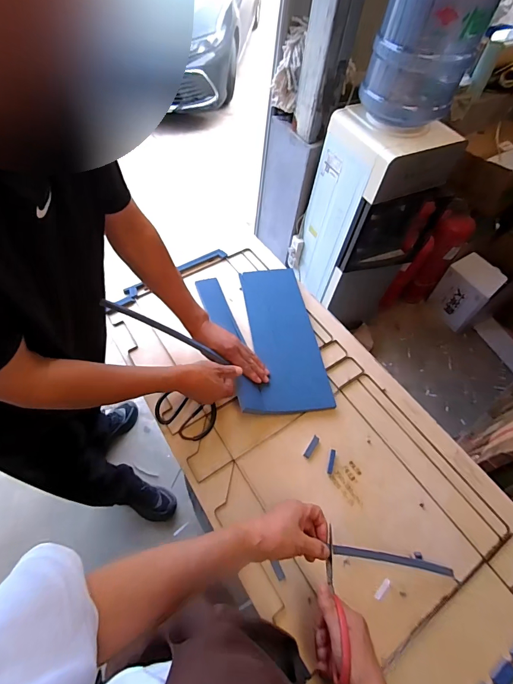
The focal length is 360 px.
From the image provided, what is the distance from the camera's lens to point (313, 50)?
1.090 metres

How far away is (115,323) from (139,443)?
84.5 cm

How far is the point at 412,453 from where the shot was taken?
2.453 feet

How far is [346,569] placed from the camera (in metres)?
0.640

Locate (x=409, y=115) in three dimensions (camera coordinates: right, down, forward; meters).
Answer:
(0.465, -0.699, 1.098)

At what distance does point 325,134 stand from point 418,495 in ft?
3.738

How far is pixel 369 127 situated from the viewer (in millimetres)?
1108

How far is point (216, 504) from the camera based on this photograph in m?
0.663

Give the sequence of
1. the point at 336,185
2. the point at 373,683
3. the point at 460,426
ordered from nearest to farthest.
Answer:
the point at 373,683 < the point at 336,185 < the point at 460,426

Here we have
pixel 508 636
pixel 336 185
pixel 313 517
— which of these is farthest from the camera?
pixel 336 185

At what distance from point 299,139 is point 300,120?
0.207ft

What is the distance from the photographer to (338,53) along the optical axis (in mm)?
1083

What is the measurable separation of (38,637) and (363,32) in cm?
178.5

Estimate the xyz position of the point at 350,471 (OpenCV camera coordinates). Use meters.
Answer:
(0.170, 0.236, 0.721)

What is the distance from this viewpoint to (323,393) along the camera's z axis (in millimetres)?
779

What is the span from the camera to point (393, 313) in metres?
1.974

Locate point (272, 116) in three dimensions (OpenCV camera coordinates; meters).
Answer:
(0.061, -0.895, 1.375)

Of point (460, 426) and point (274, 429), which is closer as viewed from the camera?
point (274, 429)

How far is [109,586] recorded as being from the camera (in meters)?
0.402

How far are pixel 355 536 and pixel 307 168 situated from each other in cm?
121.9

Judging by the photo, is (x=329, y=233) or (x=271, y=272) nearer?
(x=271, y=272)

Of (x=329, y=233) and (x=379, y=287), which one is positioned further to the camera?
(x=379, y=287)

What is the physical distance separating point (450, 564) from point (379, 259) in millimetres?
1127
